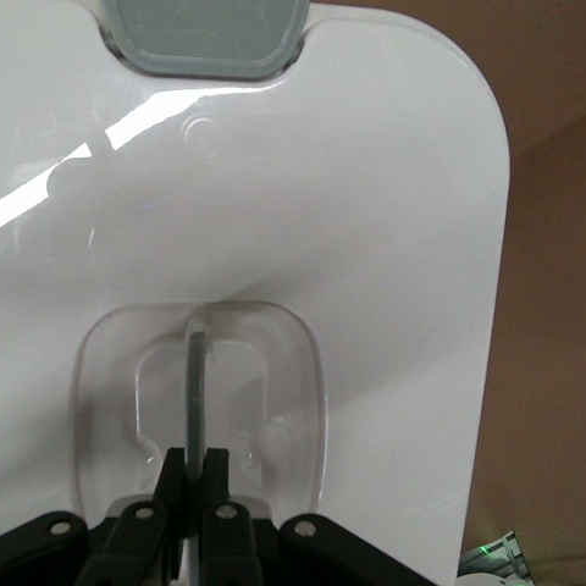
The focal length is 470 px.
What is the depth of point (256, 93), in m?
0.152
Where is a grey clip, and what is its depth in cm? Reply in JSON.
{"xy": [235, 39], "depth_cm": 14.7}
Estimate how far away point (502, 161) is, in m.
0.161
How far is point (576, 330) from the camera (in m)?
0.538
